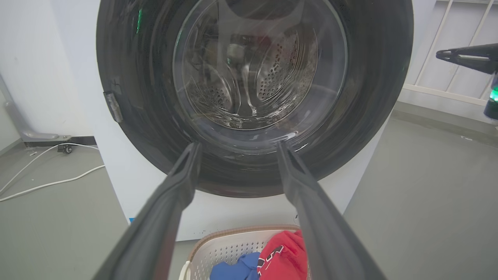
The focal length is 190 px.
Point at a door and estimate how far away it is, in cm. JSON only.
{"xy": [238, 145], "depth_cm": 40.9}
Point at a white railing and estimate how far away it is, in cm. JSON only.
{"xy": [439, 93], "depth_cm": 136.1}
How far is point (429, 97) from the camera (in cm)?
142.1
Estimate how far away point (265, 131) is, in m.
0.430
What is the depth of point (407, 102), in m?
1.516
